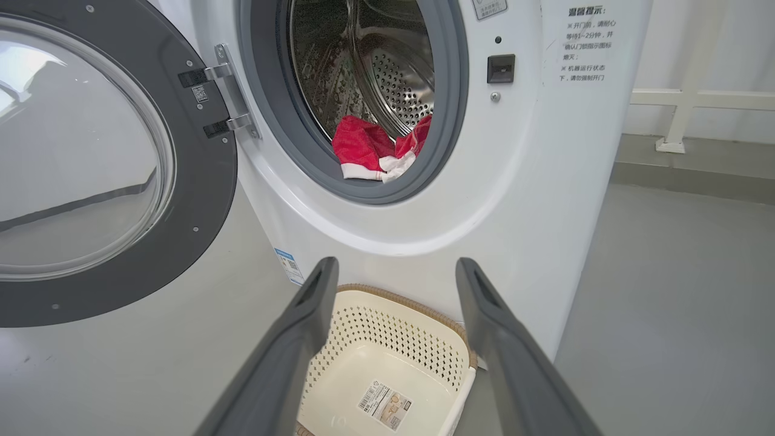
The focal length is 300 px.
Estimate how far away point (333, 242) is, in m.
0.529
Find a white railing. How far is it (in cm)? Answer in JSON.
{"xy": [690, 97], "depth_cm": 77.4}
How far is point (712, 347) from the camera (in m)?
0.462
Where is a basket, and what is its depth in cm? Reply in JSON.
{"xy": [391, 373], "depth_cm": 52.3}
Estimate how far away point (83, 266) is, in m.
0.391
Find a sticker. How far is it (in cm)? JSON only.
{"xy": [385, 404], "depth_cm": 47.9}
